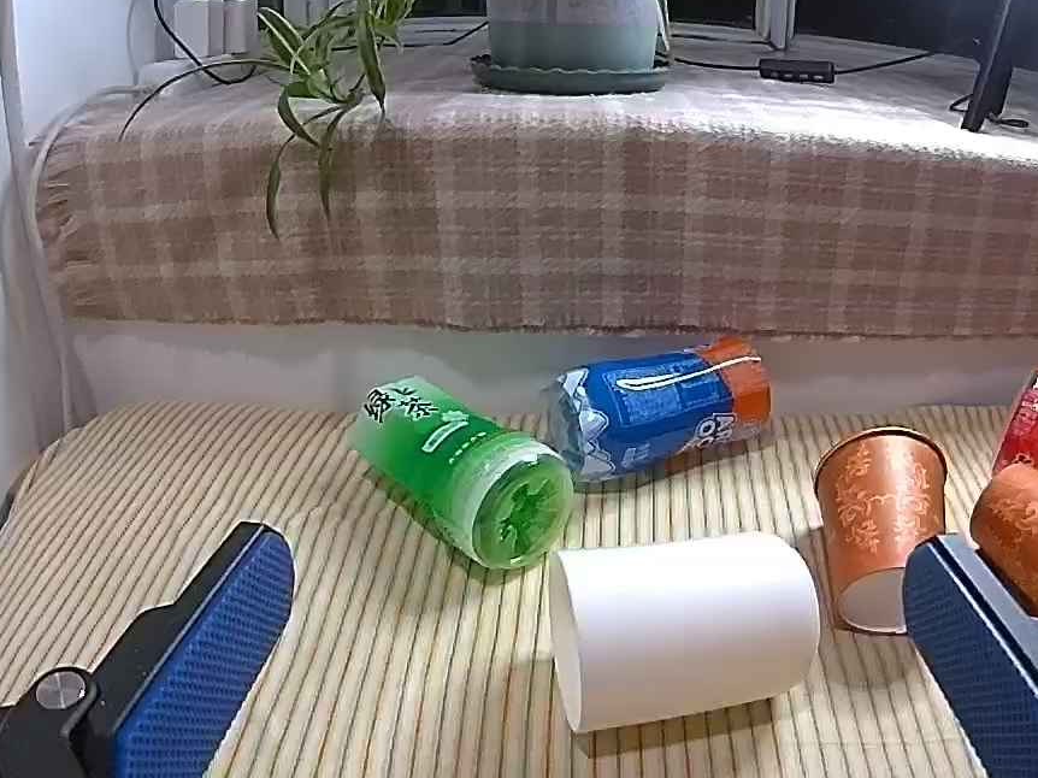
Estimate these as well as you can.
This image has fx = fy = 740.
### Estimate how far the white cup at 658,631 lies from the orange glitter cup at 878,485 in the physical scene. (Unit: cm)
~14.5 centimetres.

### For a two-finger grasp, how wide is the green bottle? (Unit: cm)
~5.5 centimetres.

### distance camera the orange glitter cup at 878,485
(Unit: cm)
~32.9 centimetres.

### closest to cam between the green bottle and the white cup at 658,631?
The white cup.

